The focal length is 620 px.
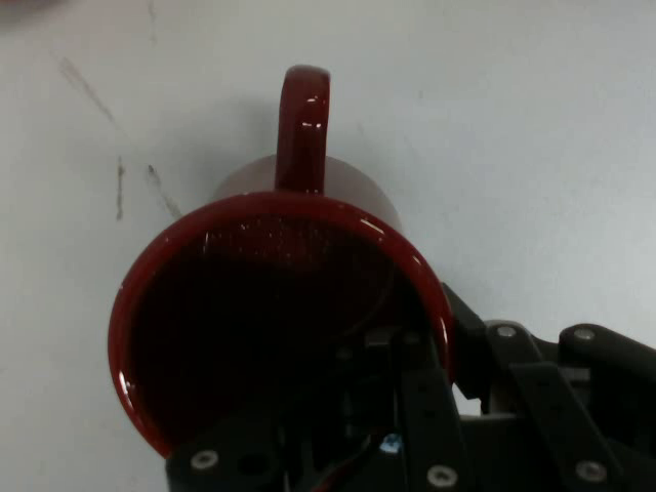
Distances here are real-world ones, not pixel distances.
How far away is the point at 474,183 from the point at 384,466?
199 millimetres

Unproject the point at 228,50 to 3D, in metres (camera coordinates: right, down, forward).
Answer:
(-0.047, -0.091, 0.292)

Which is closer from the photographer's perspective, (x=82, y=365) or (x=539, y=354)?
(x=539, y=354)

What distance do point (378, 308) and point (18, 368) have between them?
202 millimetres

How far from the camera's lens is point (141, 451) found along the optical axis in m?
0.316

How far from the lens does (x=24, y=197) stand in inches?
12.25

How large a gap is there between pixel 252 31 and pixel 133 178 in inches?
3.58

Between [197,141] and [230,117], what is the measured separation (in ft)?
0.066

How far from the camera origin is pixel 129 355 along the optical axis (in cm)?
16.9

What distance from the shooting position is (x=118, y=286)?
312 millimetres

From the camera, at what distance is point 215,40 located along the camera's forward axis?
29.3 cm

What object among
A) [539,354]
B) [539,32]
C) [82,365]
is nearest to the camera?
[539,354]

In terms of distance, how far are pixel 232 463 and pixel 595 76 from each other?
0.240 metres

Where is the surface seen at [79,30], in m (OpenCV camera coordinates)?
(-0.119, -0.103, 0.300)

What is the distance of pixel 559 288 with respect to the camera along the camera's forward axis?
28.5 centimetres

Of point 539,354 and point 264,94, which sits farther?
point 264,94

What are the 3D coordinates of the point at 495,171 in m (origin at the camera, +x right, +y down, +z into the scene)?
(0.076, -0.033, 0.282)

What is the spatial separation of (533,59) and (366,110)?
0.076m

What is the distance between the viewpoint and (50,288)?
31.4cm

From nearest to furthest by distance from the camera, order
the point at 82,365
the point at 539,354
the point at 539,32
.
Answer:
the point at 539,354 < the point at 539,32 < the point at 82,365

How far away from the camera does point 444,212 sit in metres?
0.287

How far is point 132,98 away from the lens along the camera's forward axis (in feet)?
0.983
